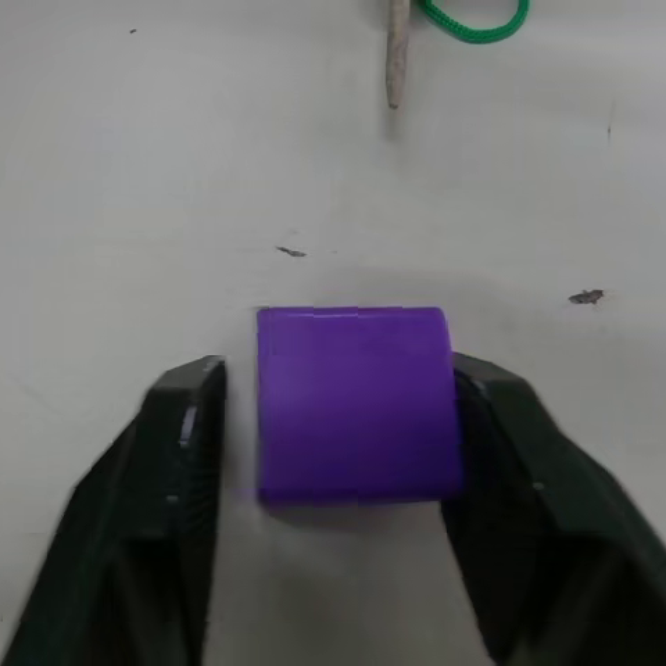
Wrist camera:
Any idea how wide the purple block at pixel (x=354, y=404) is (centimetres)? 2.9 centimetres.
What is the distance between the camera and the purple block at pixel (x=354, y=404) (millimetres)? 81 millimetres.
